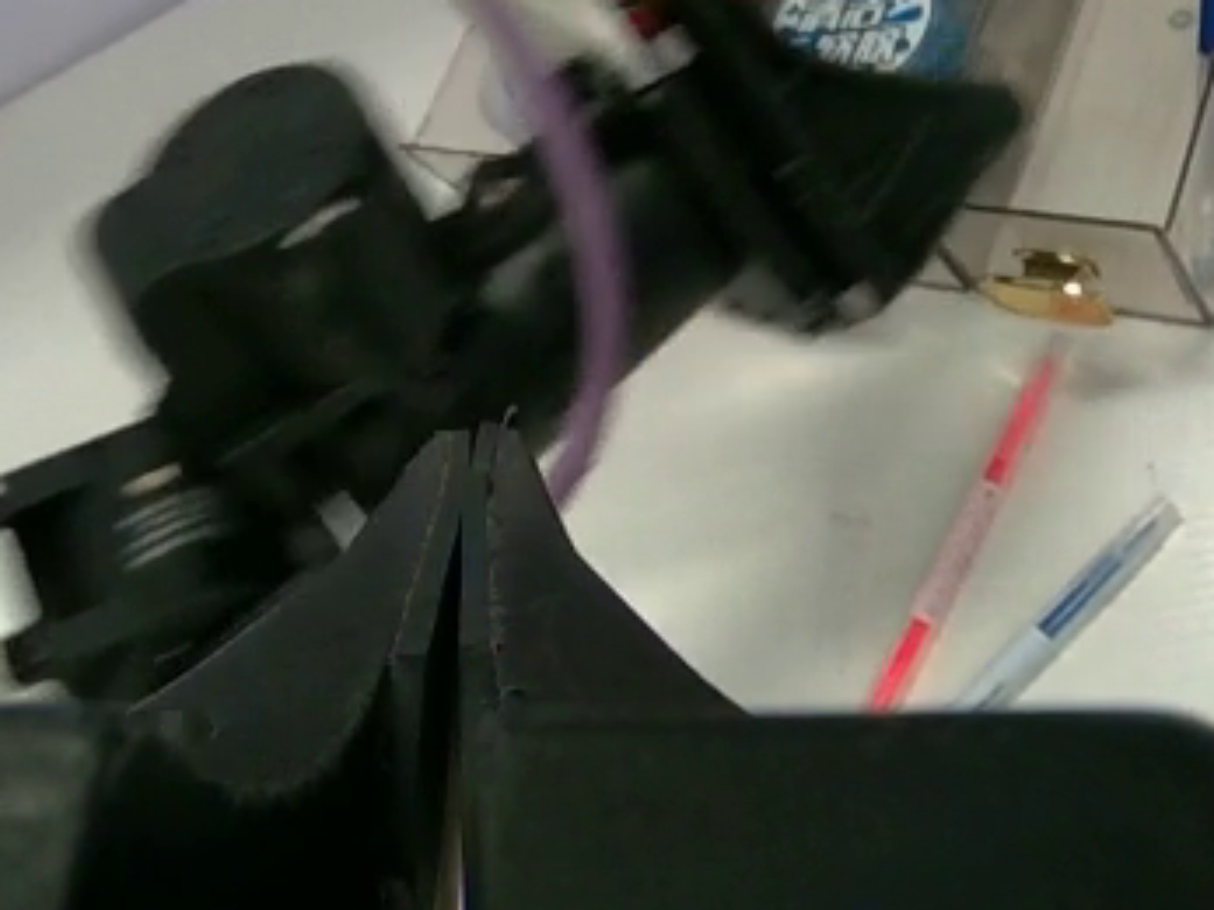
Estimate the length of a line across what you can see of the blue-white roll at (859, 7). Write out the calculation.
True size ≈ 6.1 cm
Edges: (783, 1), (960, 17)
Size in the image = sqrt((960 - 783)^2 + (17 - 1)^2) = 178 px
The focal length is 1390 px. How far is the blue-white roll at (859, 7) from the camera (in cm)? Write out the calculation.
Distance = focal length * true size / size in the image = 1390 * 6.1 / 178 = 47.6 cm
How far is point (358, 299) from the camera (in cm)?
27.9
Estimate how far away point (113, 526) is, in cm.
30.5
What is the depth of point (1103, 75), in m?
0.480
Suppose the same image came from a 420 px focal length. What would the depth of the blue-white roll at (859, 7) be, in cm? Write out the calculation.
Distance = focal length * true size / size in the image = 420 * 6.1 / 178 = 14.4 cm
